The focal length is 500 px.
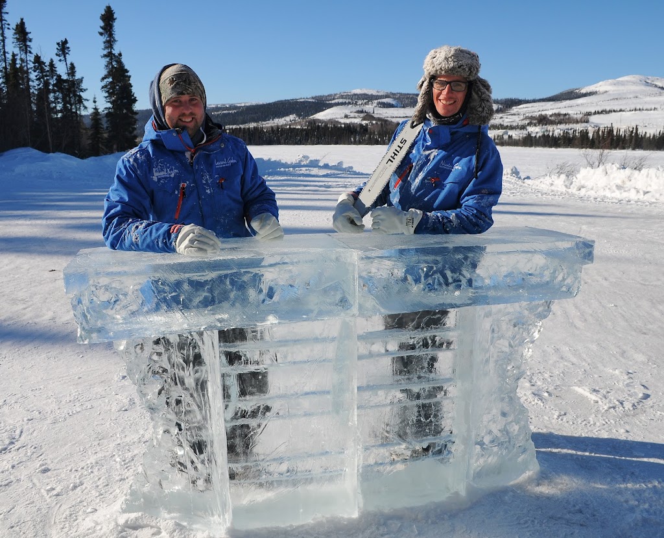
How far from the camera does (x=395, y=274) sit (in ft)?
5.57

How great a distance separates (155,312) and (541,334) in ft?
9.64

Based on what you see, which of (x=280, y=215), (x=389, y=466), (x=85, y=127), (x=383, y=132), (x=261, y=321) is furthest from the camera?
(x=383, y=132)

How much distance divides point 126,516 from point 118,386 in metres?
1.13

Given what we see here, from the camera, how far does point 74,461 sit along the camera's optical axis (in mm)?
2199

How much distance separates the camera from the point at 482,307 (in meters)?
1.84

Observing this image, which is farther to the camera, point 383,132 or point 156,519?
point 383,132

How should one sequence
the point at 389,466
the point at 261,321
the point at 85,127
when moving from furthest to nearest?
the point at 85,127 → the point at 389,466 → the point at 261,321

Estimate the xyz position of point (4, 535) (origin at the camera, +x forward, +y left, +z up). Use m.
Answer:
(1.77, 1.16, -0.95)

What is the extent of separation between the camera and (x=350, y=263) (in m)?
1.67

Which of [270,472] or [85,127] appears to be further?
[85,127]

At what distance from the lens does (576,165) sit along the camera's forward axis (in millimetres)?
15281

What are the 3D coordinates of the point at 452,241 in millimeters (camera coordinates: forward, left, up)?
(1824, -439, 102)

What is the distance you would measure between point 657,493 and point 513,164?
697 inches

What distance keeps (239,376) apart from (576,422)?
5.84 ft

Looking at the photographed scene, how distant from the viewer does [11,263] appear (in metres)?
5.36

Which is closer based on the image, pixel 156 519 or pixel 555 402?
pixel 156 519

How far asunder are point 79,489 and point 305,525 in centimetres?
95

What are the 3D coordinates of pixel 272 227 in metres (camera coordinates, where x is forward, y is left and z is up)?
(1.94, 0.23, 0.16)

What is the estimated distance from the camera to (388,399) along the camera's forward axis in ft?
6.28

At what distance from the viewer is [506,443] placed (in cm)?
200

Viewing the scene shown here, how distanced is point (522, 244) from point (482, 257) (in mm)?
165

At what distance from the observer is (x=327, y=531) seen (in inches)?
69.7
